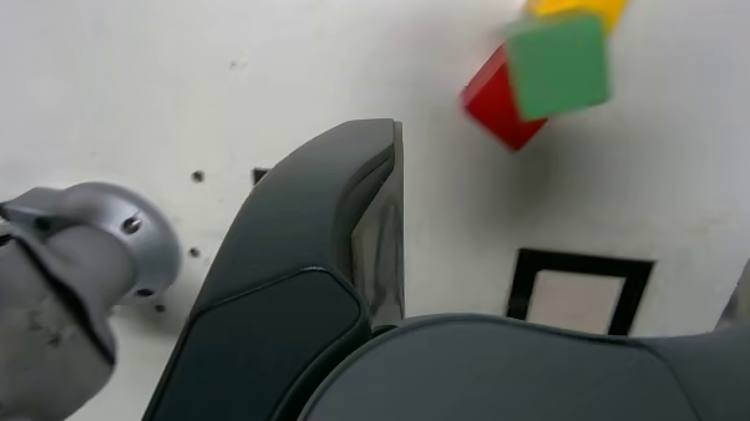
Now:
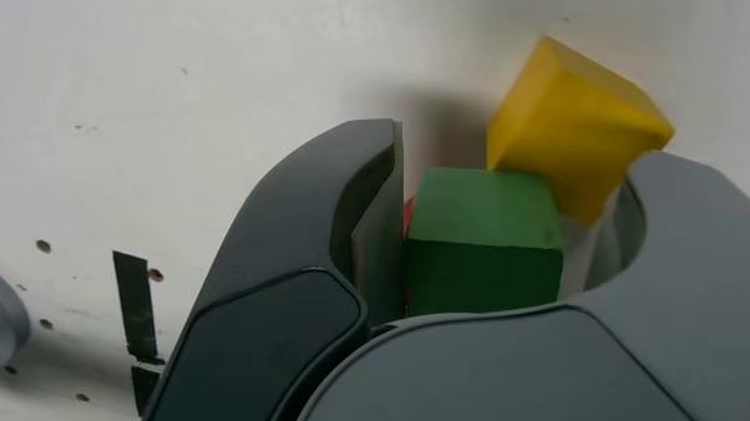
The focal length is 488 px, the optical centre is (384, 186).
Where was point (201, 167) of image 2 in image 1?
[324, 77]
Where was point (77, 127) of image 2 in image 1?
[233, 63]
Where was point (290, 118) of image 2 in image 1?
[390, 23]
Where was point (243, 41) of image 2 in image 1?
out of view
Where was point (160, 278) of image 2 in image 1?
hidden
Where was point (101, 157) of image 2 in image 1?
[249, 84]
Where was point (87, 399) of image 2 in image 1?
hidden
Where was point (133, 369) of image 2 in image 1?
hidden
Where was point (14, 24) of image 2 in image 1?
out of view
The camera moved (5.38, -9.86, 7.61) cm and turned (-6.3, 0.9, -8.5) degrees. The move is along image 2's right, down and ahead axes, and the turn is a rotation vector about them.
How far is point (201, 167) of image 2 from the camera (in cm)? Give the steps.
In image 1: (324, 77)
Lens distortion: small
With the camera's turn undone = (324, 77) rotated by (6.3, -0.9, 8.5) degrees = (336, 10)
Parallax in y = 10 − 167 = -157 px
Pixels from centre = 10 − 186 = -176 px
Depth = (focal length × move down − pixels from centre × move ahead) / parallax = (488 × (-9.86) − (-176) × 7.61) / (-157) = (-4811.68 − (-1339.36)) / (-157) = -3472.32 / (-157) = 22.1 cm
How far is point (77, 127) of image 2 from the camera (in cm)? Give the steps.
In image 1: (233, 63)
Lens distortion: small
With the camera's turn undone = (233, 63) rotated by (6.3, -0.9, 8.5) degrees = (244, -19)
Parallax in x = 244 − 77 = 167 px
Pixels from centre = 244 − 384 = -140 px
Depth = (focal length × move right − pixels from centre × move ahead) / parallax = (488 × 5.38 − (-140) × 7.61) / 167 = (2625.44 − (-1065.4)) / 167 = 3690.84 / 167 = 22.1 cm
